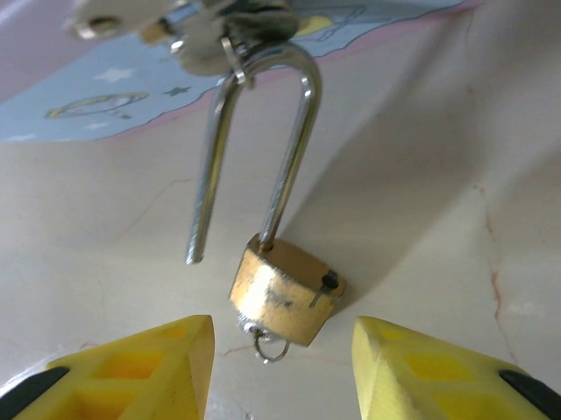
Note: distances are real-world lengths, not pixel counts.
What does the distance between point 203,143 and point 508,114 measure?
8.6 centimetres

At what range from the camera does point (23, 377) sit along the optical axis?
18.6cm

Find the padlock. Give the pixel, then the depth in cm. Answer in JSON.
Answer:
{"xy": [288, 293], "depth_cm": 9.4}

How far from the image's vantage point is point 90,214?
0.463ft

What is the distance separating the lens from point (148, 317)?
141 mm

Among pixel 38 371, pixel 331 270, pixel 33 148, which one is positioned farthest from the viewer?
pixel 38 371

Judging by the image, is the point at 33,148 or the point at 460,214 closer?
the point at 460,214

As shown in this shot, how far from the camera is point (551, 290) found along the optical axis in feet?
0.28

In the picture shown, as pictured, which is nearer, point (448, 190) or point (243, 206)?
point (448, 190)

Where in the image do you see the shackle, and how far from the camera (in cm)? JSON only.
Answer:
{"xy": [263, 131], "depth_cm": 10.5}

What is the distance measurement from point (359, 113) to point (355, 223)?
0.03 metres

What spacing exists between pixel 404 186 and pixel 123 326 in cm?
12.9

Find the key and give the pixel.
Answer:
(206, 52)

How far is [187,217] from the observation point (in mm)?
123

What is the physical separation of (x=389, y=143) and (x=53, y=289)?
0.531 ft

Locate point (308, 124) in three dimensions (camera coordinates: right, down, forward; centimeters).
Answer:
(0.7, -1.9, 7.7)

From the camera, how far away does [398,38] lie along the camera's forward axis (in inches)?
3.42

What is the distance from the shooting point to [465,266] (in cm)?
9.2

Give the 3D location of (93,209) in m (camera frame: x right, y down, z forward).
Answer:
(-0.076, 0.000, 0.140)

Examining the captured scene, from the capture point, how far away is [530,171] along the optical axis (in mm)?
82
